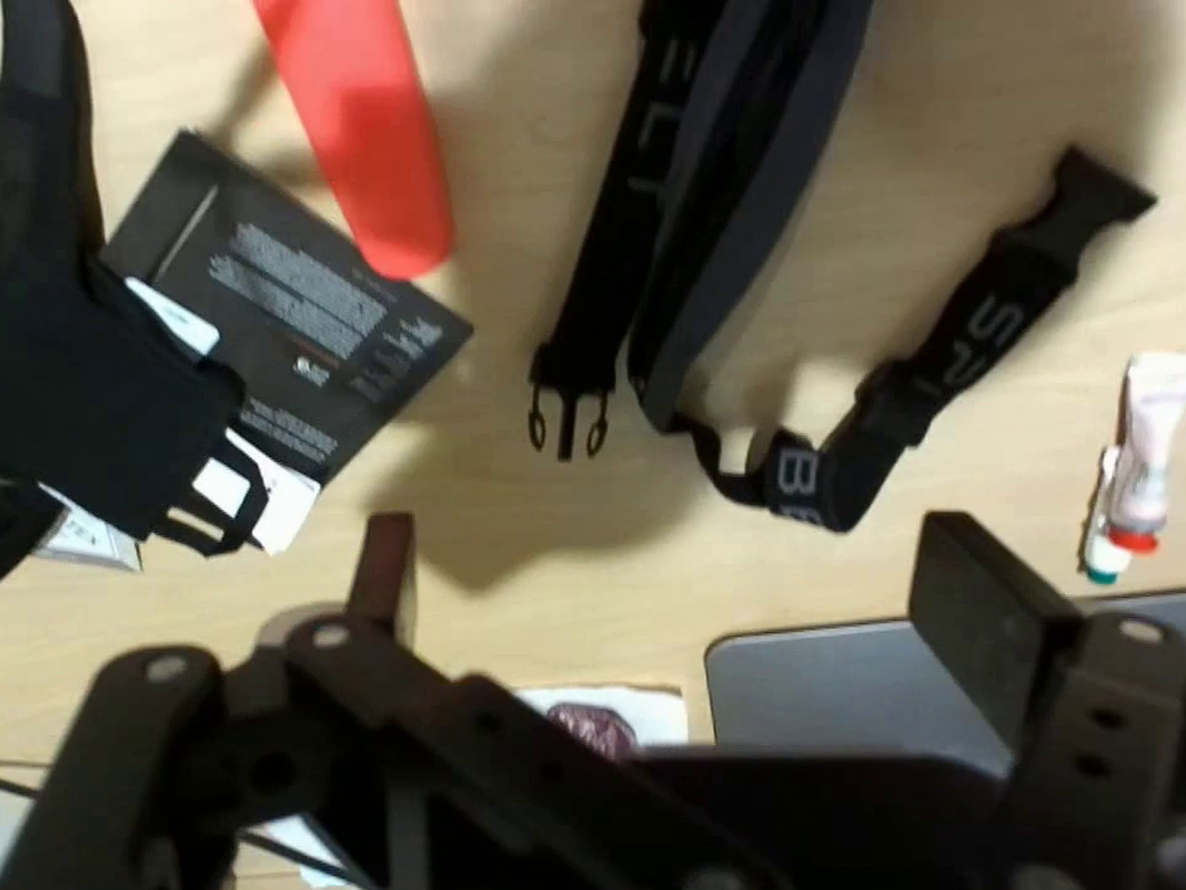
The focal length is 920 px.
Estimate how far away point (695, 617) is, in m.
0.453
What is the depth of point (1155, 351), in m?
0.347
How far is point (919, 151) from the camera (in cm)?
30.7
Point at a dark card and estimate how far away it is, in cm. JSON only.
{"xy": [302, 302], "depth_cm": 35.4}
